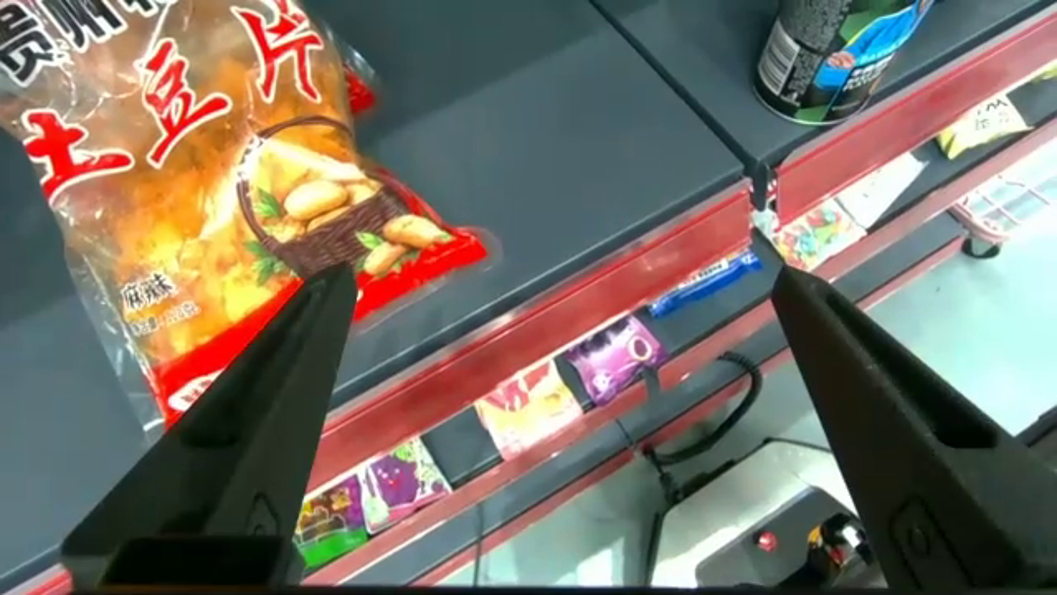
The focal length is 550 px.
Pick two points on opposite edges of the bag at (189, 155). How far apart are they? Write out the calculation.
Real size: about 18.5 cm
Edges: (59, 225), (364, 63)
Size in pixels = sqrt((364 - 59)^2 + (225 - 63)^2) = 345 px
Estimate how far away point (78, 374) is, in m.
0.286
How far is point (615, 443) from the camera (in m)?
1.020
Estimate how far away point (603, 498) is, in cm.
107.3
